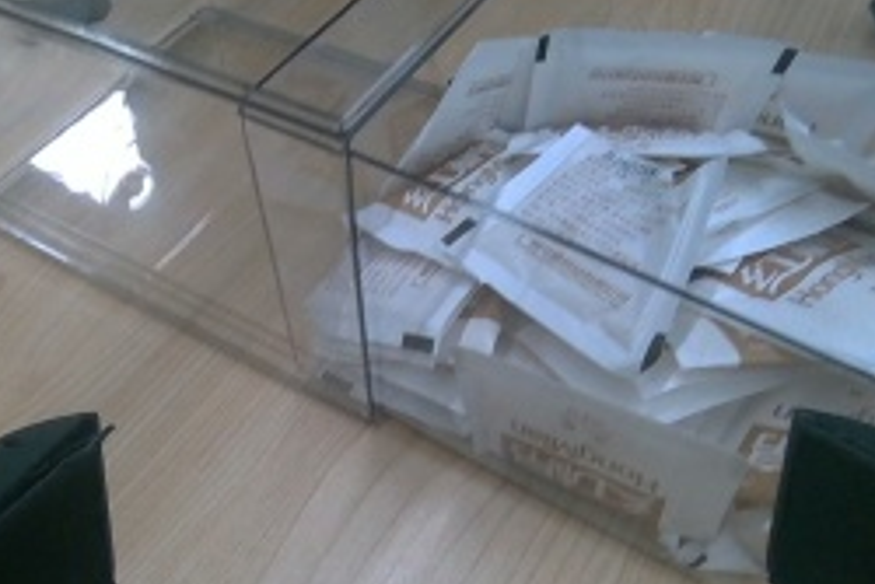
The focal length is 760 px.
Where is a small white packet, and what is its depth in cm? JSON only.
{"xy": [621, 78], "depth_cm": 21.9}
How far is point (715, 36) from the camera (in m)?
0.211
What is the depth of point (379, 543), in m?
0.212
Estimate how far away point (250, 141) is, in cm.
15.7
